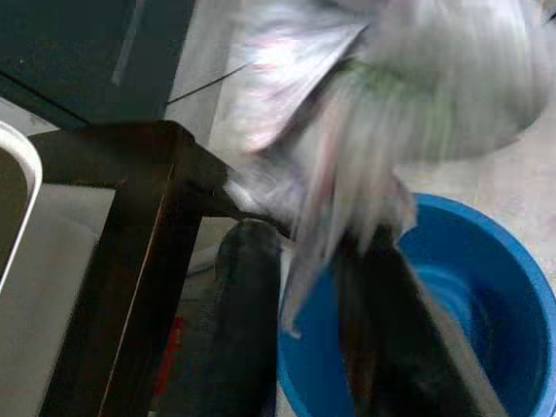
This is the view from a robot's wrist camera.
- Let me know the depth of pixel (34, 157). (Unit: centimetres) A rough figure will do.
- Maybe 22 cm.
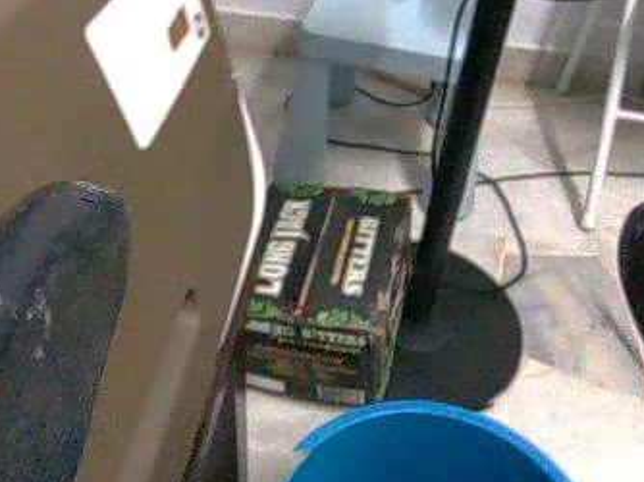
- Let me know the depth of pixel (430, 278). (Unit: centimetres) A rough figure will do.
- Maybe 98 cm.
